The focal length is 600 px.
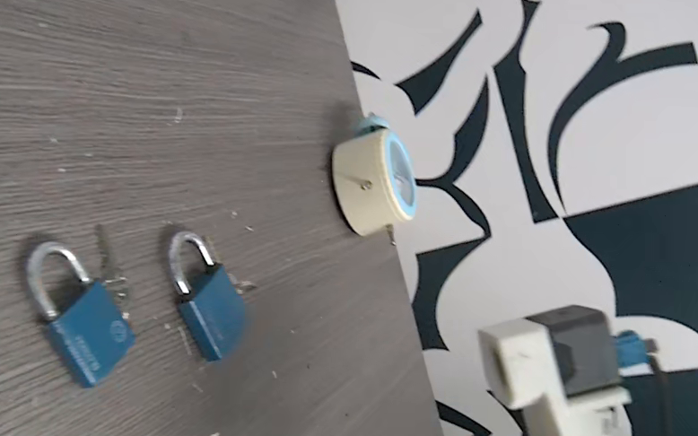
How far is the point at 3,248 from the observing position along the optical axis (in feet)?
0.79

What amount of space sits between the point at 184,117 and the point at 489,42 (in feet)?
1.35

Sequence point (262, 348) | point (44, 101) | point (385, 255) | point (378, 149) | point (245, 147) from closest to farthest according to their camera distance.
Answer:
point (44, 101)
point (262, 348)
point (245, 147)
point (378, 149)
point (385, 255)

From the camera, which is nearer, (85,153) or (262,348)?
(85,153)

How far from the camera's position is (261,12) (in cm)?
52.1

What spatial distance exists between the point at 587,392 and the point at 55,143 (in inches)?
10.37

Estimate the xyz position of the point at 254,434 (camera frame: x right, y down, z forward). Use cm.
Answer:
(-6.1, 13.1, 37.3)

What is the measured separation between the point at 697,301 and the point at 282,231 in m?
0.43

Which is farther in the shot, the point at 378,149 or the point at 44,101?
the point at 378,149

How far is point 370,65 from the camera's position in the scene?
2.453 feet

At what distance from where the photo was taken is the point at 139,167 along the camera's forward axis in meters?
0.34

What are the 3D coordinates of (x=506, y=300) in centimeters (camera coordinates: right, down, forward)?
(16.8, 8.9, 71.2)

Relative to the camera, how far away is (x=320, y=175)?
555 mm

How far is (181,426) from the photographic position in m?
0.32

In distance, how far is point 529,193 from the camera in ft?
2.28

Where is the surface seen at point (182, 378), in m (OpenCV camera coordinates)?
(-0.095, 0.085, 0.325)

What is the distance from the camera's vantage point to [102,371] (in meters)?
0.26

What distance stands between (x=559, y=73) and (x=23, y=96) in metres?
0.55

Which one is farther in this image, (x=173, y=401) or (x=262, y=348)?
(x=262, y=348)

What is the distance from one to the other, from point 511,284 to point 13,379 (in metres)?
0.57

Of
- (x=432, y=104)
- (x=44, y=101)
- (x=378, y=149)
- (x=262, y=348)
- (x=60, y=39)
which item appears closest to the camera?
(x=44, y=101)

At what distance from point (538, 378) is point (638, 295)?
0.45 metres

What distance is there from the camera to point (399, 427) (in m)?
0.58
